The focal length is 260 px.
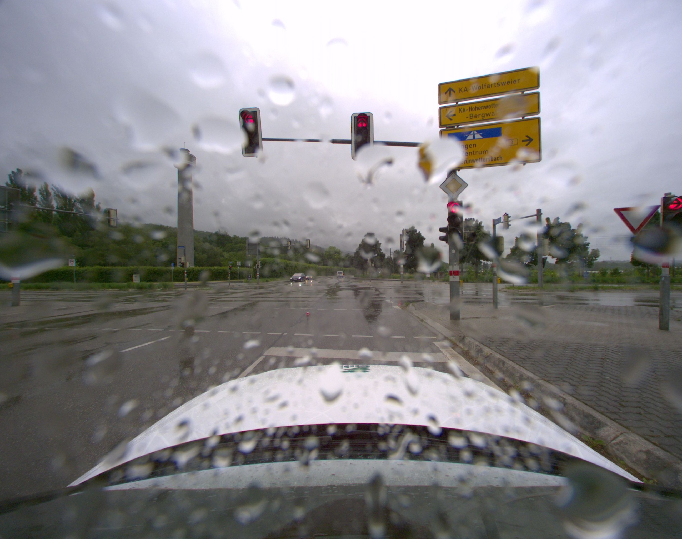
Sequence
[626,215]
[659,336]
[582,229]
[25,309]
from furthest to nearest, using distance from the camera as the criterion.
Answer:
[582,229] → [25,309] → [626,215] → [659,336]

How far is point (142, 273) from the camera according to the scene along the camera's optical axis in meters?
42.2

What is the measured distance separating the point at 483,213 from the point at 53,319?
597 inches

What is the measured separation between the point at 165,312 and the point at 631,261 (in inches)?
2734

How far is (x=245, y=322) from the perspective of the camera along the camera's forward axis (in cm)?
762

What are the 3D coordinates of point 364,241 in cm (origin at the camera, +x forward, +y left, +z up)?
(5547, -404, 564)

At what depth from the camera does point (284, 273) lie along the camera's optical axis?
5336cm

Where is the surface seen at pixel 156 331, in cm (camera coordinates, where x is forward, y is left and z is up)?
(675, 500, -165)

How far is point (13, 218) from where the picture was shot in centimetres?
1315

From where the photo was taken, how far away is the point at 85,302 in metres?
14.5

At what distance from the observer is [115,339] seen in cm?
595

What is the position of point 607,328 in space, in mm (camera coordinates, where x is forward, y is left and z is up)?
(6249, -6399, -1471)

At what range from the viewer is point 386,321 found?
754 centimetres

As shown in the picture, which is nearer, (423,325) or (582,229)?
(423,325)

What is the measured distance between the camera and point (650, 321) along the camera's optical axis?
7.14 metres

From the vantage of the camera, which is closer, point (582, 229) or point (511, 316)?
point (511, 316)

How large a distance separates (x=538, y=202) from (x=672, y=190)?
8.95ft

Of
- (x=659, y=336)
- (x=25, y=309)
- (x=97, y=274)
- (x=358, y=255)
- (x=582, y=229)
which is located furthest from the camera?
(x=358, y=255)

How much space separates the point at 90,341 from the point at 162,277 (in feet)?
150

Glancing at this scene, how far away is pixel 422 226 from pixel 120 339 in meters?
8.41

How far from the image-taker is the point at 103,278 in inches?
1584

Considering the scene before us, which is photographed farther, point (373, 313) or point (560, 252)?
point (560, 252)

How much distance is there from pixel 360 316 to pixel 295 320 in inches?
82.2
